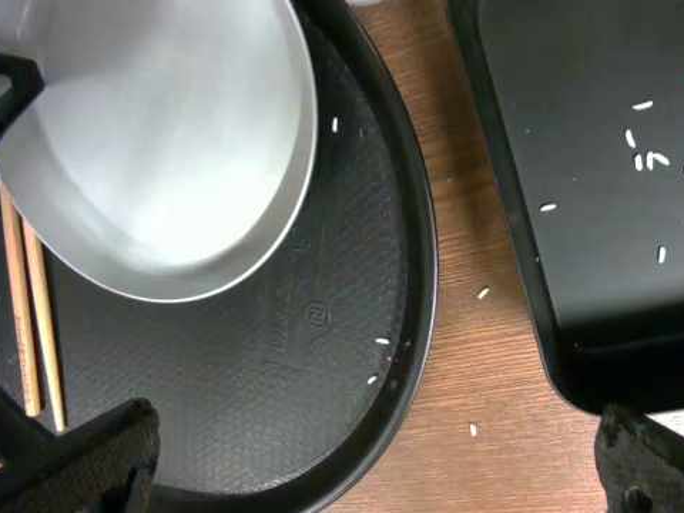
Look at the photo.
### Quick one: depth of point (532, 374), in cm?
21.8

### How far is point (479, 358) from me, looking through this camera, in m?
0.224

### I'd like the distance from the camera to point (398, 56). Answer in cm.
20.1

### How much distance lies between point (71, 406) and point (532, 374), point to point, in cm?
29.2

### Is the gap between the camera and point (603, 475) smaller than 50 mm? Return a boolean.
false

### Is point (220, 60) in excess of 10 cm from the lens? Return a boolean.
true

